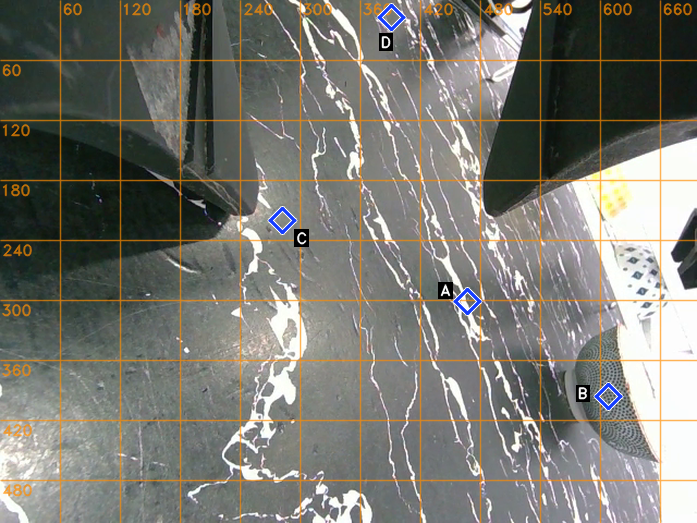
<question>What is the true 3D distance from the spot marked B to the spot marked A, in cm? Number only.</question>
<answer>16.8</answer>
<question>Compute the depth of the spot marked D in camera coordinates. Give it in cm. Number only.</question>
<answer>33.4</answer>
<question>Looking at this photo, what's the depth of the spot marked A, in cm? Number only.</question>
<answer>28.3</answer>
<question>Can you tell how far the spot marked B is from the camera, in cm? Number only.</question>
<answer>34.3</answer>
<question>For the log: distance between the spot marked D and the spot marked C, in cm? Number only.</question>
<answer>24.7</answer>
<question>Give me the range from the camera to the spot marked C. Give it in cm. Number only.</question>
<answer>17.0</answer>
